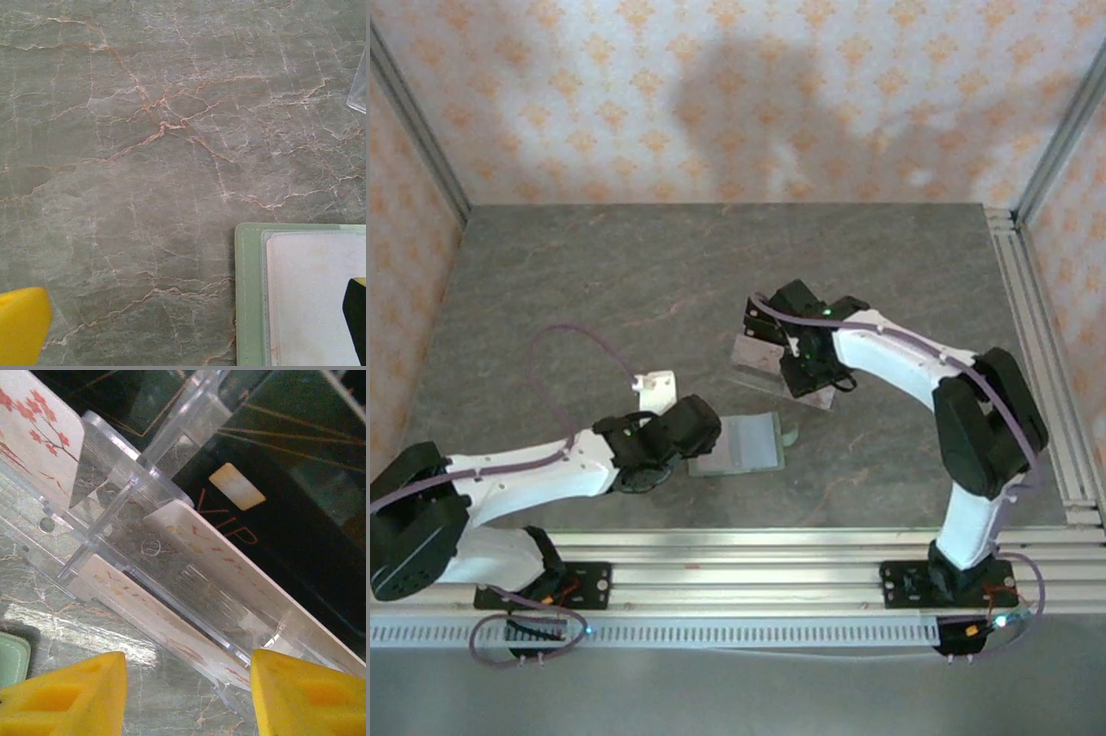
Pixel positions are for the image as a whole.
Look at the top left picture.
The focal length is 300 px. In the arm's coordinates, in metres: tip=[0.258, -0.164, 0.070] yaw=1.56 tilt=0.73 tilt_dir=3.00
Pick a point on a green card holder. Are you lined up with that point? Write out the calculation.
Green card holder: at (332, 298)
Where the gripper would land, going straight down: (184, 284)
Error right in the image ≈ 0.073 m
Error up in the image ≈ -0.007 m
Image right, in the arm's axes = (cos(yaw), sin(yaw)) = (cos(1.56), sin(1.56)) = (0.011, 1.000)
Image up, in the arm's axes = (-sin(yaw), cos(yaw)) = (-1.000, 0.011)
Move = error right × image right + error up × image up = 0.073 × (0.011, 1.000) + (-0.007) × (-1.000, 0.011) = (0.008, 0.073) m
Target = tip + move = (0.258, -0.164) + (0.008, 0.073) = (0.266, -0.091) m
Distance to move = √(0.008² + 0.073²) = 0.073 m
Lined up (within 0.02 m)? 0.073 ≥ 0.02, so no
